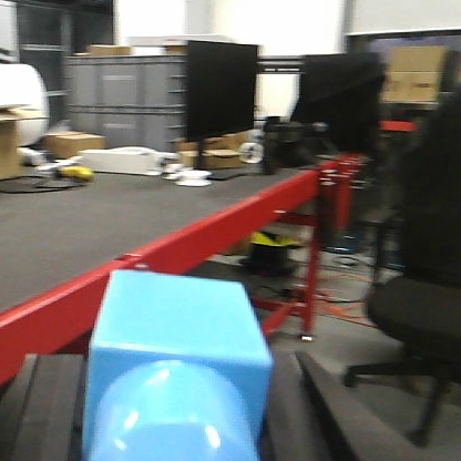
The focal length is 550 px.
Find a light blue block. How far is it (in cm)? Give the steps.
Location: (177, 364)
Opposite edges: (84, 397), (266, 406)
Apparent span = sqrt((266 - 84)^2 + (406 - 397)^2) = 182 px
Actual span ≈ 3.0 cm
Distance = focal length * actual span / apparent span = 550 * 3.0 / 182 = 9.1 cm
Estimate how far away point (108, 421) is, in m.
0.08
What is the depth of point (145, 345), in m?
0.09
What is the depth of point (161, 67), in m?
2.30
